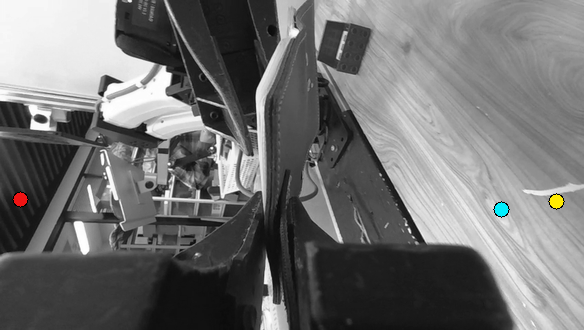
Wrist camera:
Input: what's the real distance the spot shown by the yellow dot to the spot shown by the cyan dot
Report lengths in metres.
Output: 0.035
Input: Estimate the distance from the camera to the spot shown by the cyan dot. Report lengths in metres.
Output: 0.212
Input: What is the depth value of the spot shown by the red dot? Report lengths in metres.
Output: 3.575
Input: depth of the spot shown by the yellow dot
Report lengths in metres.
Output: 0.180
